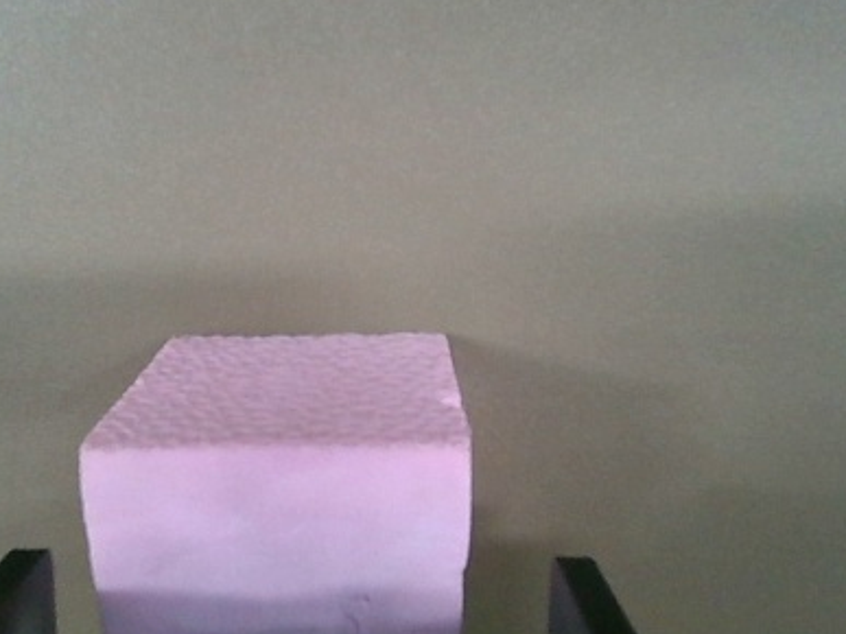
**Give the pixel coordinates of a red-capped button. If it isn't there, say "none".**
none

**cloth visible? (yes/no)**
No

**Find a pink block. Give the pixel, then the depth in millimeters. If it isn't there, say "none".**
(280, 466), 126 mm

